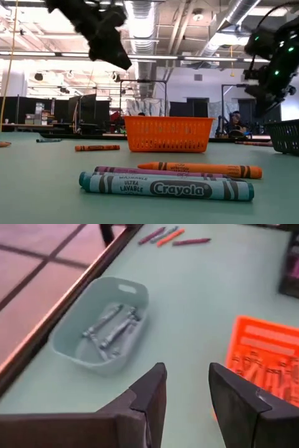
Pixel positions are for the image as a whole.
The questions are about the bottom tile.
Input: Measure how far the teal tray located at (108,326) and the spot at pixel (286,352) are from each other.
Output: Estimated: 30.5 cm.
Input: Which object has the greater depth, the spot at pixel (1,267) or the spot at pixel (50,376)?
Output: Probably the spot at pixel (1,267).
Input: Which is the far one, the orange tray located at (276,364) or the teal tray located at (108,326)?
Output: Probably the teal tray.
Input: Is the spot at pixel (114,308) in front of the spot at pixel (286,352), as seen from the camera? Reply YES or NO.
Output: NO
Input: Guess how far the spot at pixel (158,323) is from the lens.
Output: 38.6 cm or so.
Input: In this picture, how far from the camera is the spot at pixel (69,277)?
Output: The camera is 181.6 cm from the spot at pixel (69,277).
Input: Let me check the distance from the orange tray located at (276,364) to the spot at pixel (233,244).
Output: They're about 35.2 cm apart.
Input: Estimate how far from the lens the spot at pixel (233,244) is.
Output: I'd estimate 50.5 cm.
